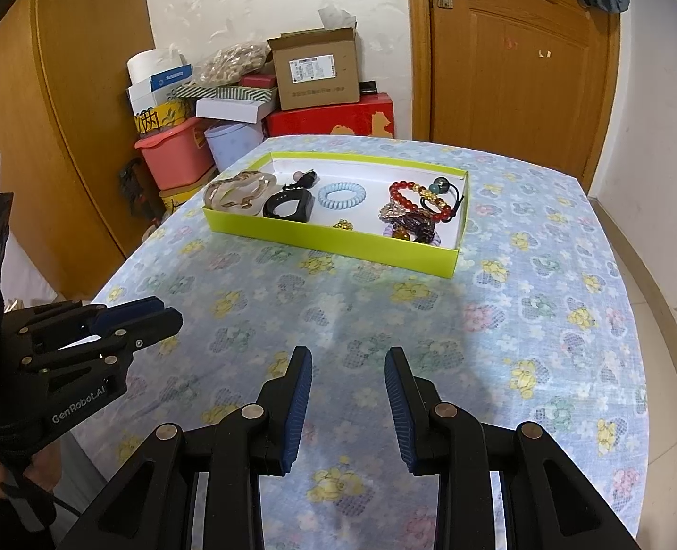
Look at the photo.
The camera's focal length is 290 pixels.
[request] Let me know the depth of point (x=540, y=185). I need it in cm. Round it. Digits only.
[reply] 33
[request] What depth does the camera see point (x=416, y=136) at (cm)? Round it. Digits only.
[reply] 97
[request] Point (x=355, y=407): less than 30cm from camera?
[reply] Yep
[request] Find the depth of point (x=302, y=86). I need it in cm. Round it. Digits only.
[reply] 74
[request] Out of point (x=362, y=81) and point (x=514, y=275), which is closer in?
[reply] point (x=514, y=275)
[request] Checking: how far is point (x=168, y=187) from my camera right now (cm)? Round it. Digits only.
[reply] 85
